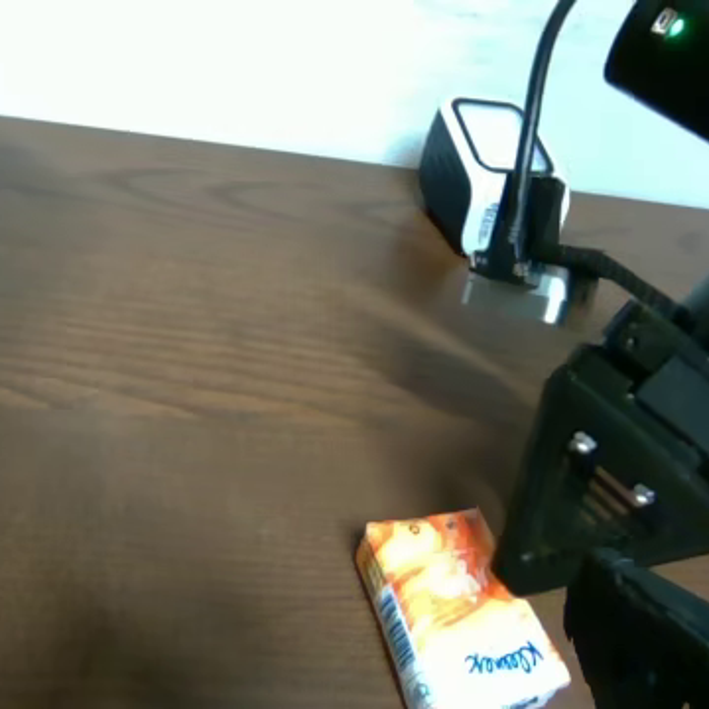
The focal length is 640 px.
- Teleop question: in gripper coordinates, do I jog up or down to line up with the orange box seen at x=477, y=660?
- It's down in the gripper's frame.
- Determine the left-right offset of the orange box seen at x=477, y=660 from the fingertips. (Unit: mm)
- 80 mm right, more or less.
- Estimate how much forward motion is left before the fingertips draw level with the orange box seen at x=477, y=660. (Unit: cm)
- Looks like 8.8 cm.
